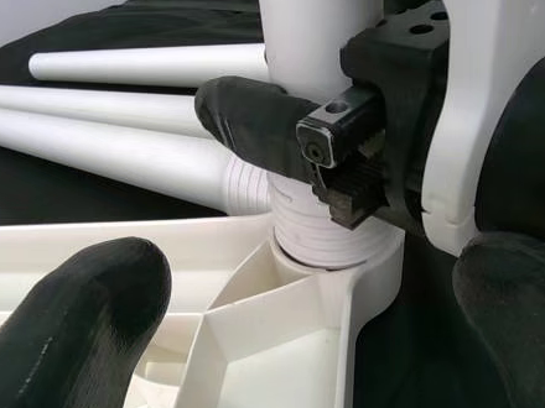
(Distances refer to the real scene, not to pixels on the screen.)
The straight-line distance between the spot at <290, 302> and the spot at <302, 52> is 4.1in.
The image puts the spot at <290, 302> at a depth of 8.3in.
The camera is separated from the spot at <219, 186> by 10.1in.
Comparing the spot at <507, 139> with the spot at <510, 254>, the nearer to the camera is the spot at <510, 254>.
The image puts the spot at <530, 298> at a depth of 3.0in.
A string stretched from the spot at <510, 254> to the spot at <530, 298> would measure 0.4in.
